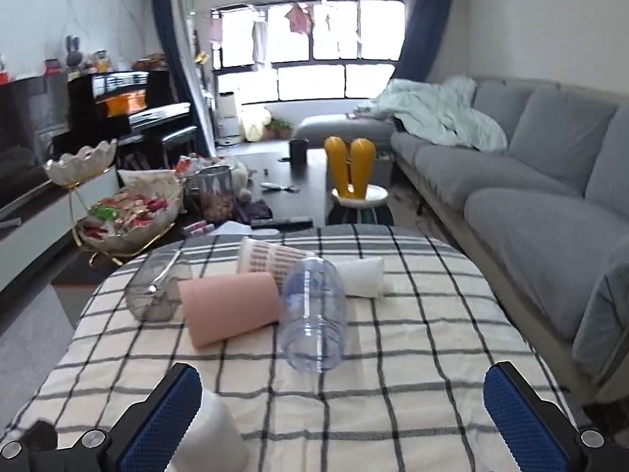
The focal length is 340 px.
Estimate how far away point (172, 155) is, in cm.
263.3
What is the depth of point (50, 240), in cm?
137.4
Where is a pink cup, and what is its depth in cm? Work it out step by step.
Location: (224, 306)
Edges: (226, 275), (237, 334)
Size in pixels = √((237 − 226)² + (334 − 275)²) = 60 px
Real size ≈ 6.5 cm
Distance from the camera = focal length × real size ÷ size in pixels = 340 × 6.5 ÷ 60 = 36.8 cm
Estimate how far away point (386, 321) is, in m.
0.397
